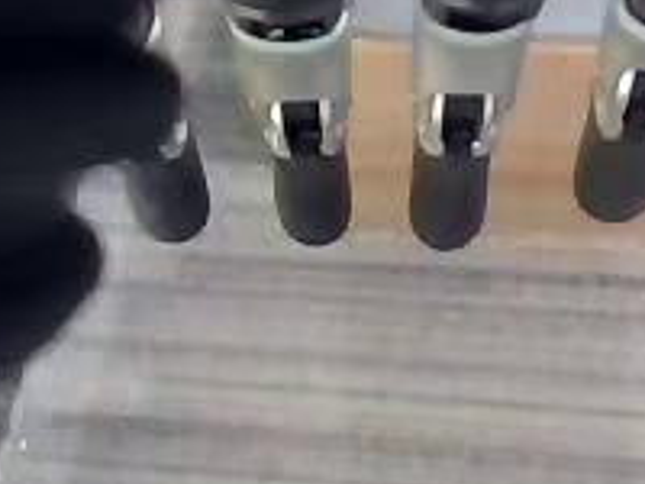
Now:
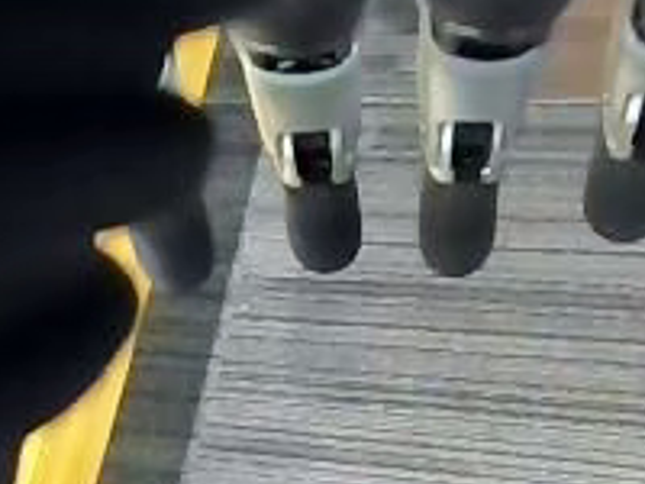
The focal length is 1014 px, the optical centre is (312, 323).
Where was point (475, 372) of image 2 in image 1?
out of view
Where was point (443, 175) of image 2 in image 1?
moved
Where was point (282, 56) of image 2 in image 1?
on the gripper
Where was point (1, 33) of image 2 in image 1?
on the gripper
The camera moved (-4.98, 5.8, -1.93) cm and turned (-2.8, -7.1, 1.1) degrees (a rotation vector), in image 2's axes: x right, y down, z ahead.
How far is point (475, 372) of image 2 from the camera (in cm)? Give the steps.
Match in image 1: out of view, so can't triangulate
Depth ≈ 64.7 cm
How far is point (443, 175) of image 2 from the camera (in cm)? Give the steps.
Match in image 1: it moved, so can't triangulate
Depth ≈ 20.9 cm
